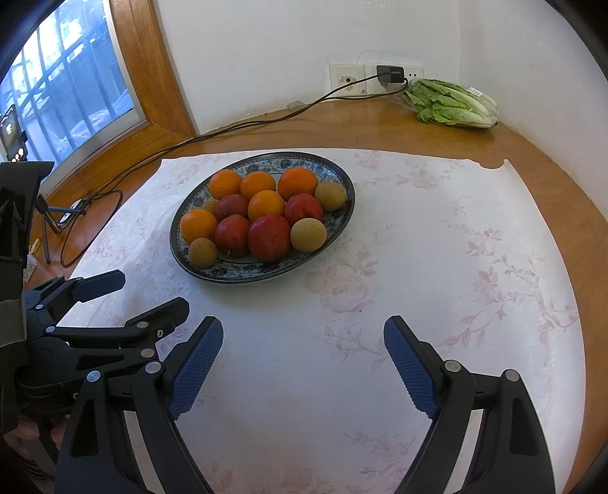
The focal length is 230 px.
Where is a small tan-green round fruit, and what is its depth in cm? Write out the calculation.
Location: (309, 234)
Edges: (290, 235), (326, 235)
Apparent size = 326 - 290 = 36 px
Physical size: about 2.5 cm
Depth = focal length * physical size / apparent size = 230 * 2.5 / 36 = 16.0 cm
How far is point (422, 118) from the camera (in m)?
0.344
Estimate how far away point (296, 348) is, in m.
0.139
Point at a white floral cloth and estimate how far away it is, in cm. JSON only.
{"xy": [303, 405], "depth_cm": 11.5}
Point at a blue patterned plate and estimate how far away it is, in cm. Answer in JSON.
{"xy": [243, 269], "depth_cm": 17.2}
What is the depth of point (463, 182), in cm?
21.2
